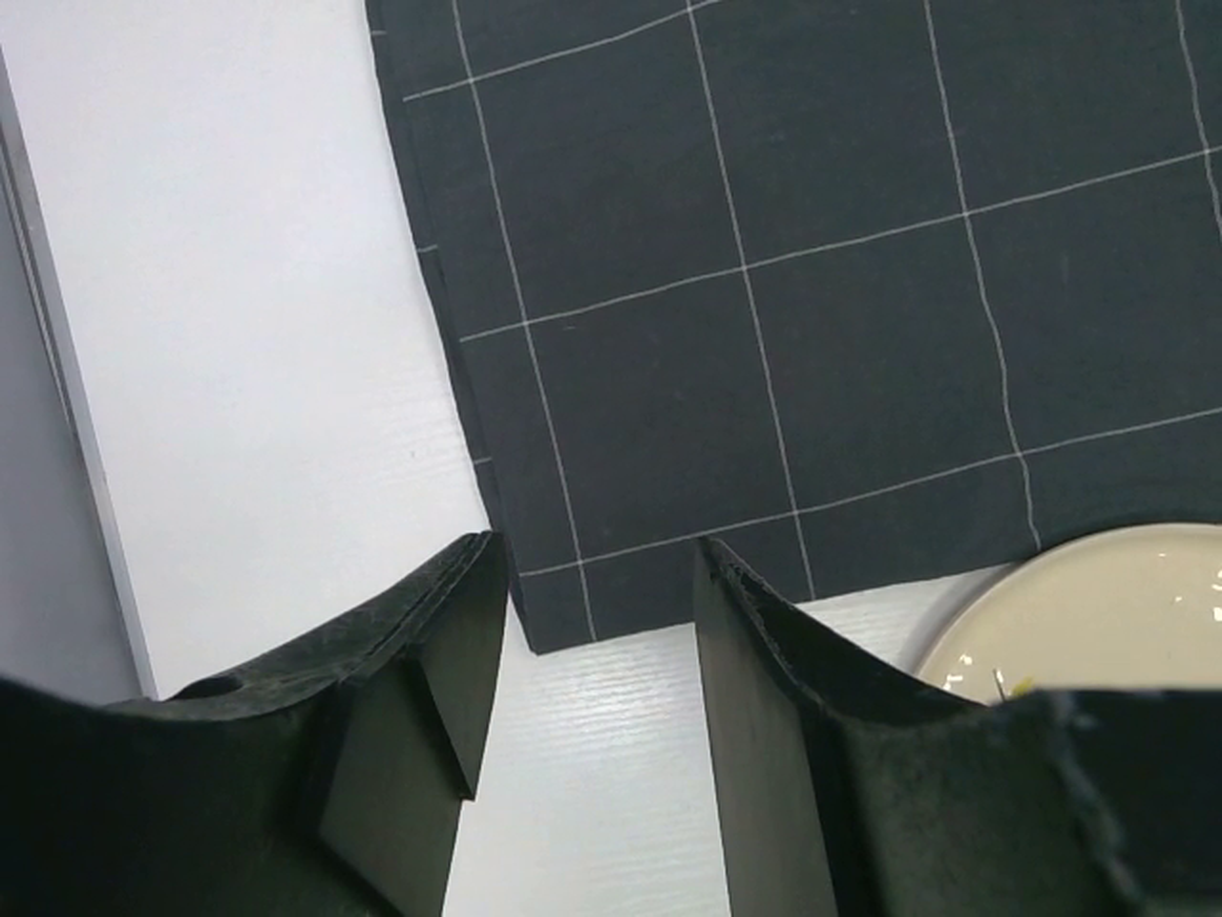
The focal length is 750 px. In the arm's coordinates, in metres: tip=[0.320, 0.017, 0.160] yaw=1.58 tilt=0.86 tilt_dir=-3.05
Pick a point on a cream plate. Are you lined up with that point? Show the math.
Cream plate: pixel (1117, 610)
Spot straight below the gripper: (647, 495)
Gap right in the picture: about 0.180 m
Gap up in the picture: about -0.042 m
Picture right, in the arm's axes = (cos(yaw), sin(yaw)) = (cos(1.58), sin(1.58)) = (-0.009, 1.000)
Picture up, in the arm's axes = (-sin(yaw), cos(yaw)) = (-1.000, -0.009)
Move = gap right * picture right + gap up * picture up = 0.180 * (-0.009, 1.000) + (-0.042) * (-1.000, -0.009) = (0.040, 0.180) m
New position = tip + move = (0.320, 0.017) + (0.040, 0.180) = (0.360, 0.197) m
Length of the move = sqrt(0.040^2 + 0.180^2) = 0.184 m
Lined up (within 0.02 m)? 0.184 >= 0.02, so no
